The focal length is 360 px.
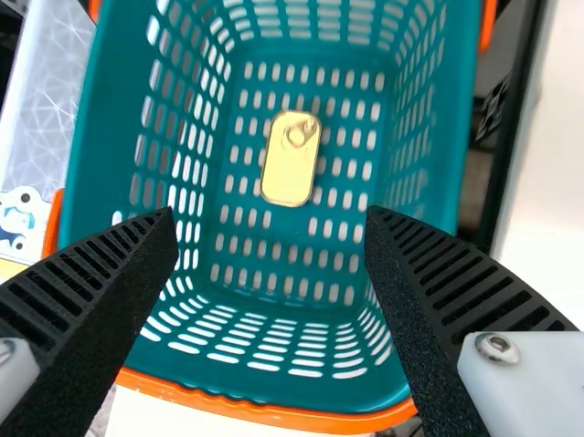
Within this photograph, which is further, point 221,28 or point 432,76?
point 221,28

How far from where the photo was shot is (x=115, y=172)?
291mm

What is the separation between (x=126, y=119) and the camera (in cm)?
29.5

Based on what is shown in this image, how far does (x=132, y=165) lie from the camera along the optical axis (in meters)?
0.31

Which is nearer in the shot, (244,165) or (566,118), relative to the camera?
(566,118)

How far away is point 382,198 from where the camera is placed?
0.38 metres

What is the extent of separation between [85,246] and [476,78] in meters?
0.25

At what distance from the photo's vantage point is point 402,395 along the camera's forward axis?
0.721 ft

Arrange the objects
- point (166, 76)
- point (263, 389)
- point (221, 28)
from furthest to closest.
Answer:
point (221, 28), point (166, 76), point (263, 389)

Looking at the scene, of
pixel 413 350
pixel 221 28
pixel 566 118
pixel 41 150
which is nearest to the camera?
pixel 413 350

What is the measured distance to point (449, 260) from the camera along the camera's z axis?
98 mm

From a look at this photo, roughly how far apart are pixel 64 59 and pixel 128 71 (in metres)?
0.36

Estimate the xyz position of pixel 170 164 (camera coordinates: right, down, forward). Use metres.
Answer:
(-0.122, -0.054, 0.357)

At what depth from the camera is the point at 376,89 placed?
0.42m

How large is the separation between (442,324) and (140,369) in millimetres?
237

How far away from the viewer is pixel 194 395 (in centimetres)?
23.9

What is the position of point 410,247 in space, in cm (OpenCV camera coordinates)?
(3.5, 0.9, 10.6)

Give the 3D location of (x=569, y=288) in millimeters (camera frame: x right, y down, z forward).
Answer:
(143, 36, 183)

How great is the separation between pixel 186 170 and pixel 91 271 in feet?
0.98

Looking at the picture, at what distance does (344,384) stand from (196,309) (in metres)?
0.17

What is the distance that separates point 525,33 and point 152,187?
0.31 meters

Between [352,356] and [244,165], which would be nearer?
[352,356]

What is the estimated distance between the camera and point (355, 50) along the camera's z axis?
0.41m
